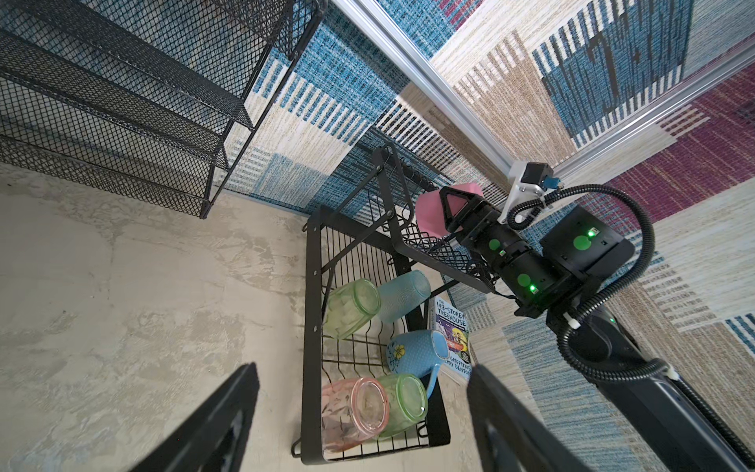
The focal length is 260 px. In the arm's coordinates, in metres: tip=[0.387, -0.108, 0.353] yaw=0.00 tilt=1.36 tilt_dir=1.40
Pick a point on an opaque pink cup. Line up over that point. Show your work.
Opaque pink cup: pixel (426, 217)
Spot straight below the gripper: below the picture
Offset right in the picture ≈ 0.201 m
Offset up in the picture ≈ 0.311 m
Picture right, in the arm's axes = (cos(yaw), sin(yaw)) = (cos(0.00), sin(0.00)) = (1.000, 0.000)
Picture up, in the arm's axes = (-sin(yaw), cos(yaw)) = (0.000, 1.000)
Move = offset right · picture right + offset up · picture up = 0.201 · (1.000, 0.000) + 0.311 · (0.000, 1.000) = (0.201, 0.311) m
Goal = tip + move = (0.387, -0.108) + (0.201, 0.311) = (0.588, 0.203) m
Length of the move = √(0.201² + 0.311²) = 0.370 m
Lined up before the move (within 0.02 m)? 0.370 ≥ 0.02, so no
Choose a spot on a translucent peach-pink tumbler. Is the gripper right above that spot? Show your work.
Translucent peach-pink tumbler: pixel (353, 408)
Spot straight below the gripper: below the picture
Offset right in the picture ≈ 0.168 m
Offset up in the picture ≈ 0.068 m
Picture right, in the arm's axes = (cos(yaw), sin(yaw)) = (cos(0.00), sin(0.00)) = (1.000, 0.000)
Picture up, in the arm's axes = (-sin(yaw), cos(yaw)) = (0.000, 1.000)
Move = offset right · picture right + offset up · picture up = 0.168 · (1.000, 0.000) + 0.068 · (0.000, 1.000) = (0.168, 0.068) m
Goal = tip + move = (0.387, -0.108) + (0.168, 0.068) = (0.555, -0.040) m
Length of the move = √(0.168² + 0.068²) = 0.181 m
Lined up (within 0.02 m)? 0.181 ≥ 0.02, so no
